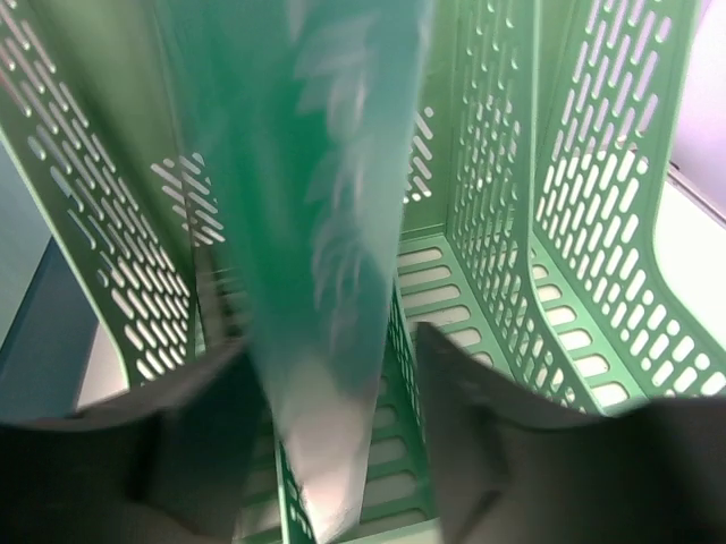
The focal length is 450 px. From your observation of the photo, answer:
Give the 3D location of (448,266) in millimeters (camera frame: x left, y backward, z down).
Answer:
(-81, -397, -11)

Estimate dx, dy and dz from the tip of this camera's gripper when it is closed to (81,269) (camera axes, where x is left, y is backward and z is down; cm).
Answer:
(13.3, -7.0, -2.2)

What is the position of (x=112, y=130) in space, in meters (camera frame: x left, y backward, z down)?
(0.158, -0.282, -0.095)

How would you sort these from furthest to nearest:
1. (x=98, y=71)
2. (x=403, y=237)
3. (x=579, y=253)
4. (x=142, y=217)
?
(x=403, y=237) > (x=579, y=253) > (x=142, y=217) > (x=98, y=71)

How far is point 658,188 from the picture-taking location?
26.1cm

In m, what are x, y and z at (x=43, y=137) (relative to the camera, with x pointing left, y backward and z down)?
(0.151, -0.210, -0.068)

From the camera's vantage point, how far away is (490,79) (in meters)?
0.274

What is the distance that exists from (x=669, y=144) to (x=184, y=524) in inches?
11.49

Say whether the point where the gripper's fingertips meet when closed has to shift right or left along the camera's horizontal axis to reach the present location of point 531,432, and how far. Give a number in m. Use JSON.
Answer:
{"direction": "right", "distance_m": 0.026}

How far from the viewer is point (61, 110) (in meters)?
0.228

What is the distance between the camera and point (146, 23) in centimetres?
26.4

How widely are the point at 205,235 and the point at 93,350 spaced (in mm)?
138

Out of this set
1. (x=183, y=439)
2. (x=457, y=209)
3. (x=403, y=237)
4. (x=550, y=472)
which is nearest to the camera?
(x=550, y=472)

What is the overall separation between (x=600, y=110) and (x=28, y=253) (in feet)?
1.379

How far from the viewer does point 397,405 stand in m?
0.317

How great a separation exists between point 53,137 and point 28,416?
0.635ft

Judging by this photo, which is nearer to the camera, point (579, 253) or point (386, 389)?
point (386, 389)

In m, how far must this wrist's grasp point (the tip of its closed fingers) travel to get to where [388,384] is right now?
0.192

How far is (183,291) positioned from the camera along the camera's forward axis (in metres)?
0.351

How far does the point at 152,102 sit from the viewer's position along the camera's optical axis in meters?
0.298

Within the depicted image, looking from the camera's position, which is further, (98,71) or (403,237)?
(403,237)

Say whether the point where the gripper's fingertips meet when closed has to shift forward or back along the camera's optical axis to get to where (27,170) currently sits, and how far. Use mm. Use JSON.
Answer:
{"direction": "forward", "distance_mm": 45}

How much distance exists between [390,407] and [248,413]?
0.210 m

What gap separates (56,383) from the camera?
1.077 ft

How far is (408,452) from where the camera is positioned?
29.4 centimetres

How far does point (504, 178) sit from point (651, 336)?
145 mm
